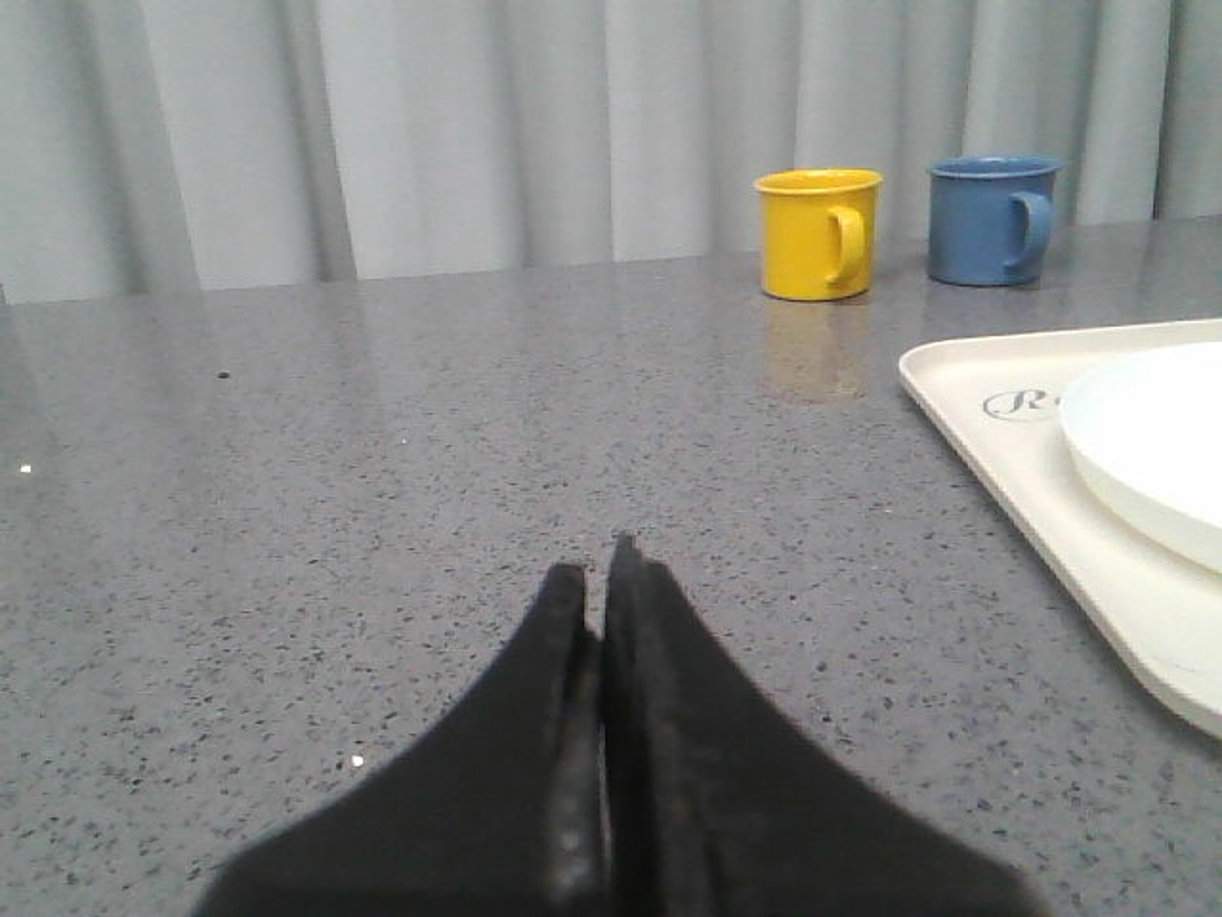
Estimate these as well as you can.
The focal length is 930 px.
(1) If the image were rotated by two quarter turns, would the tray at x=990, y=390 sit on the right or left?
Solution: left
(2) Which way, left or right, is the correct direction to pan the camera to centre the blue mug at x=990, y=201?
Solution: right
